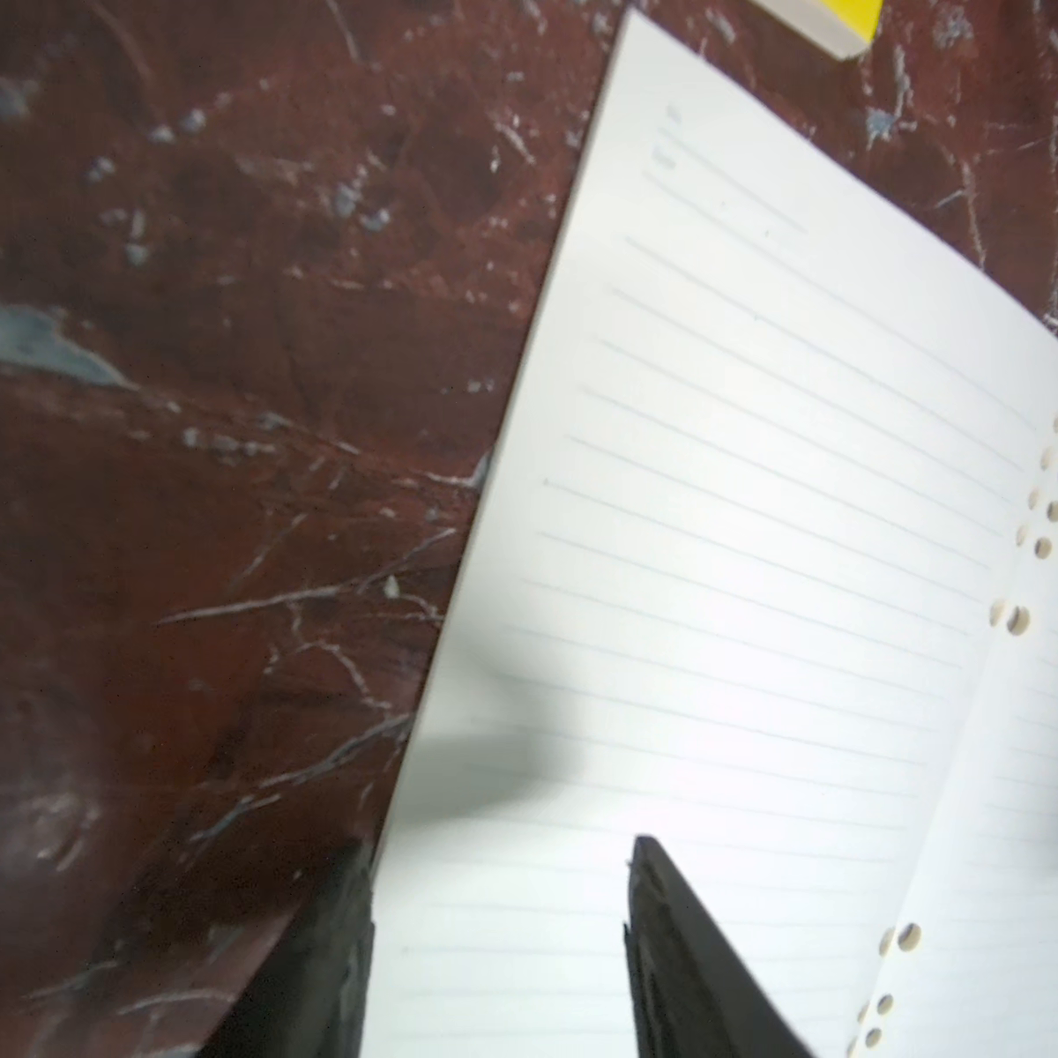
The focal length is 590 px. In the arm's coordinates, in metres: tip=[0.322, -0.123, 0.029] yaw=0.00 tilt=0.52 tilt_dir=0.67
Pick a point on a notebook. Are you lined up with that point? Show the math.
Notebook: at (860, 582)
Going straight down, the gripper lands at: (468, 816)
Gap right in the image ~ 0.096 m
Gap up in the image ~ 0.031 m
Image right, in the arm's axes = (cos(yaw), sin(yaw)) = (cos(0.00), sin(0.00)) = (1.000, 0.000)
Image up, in the arm's axes = (-sin(yaw), cos(yaw)) = (0.000, 1.000)
Move = gap right * image right + gap up * image up = 0.096 * (1.000, 0.000) + 0.031 * (0.000, 1.000) = (0.096, 0.031) m
New position = tip + move = (0.322, -0.123) + (0.096, 0.031) = (0.418, -0.092) m
Distance to move = sqrt(0.096**2 + 0.031**2) = 0.101 m
Lined up (within 0.02 m)? 0.101 >= 0.02, so no
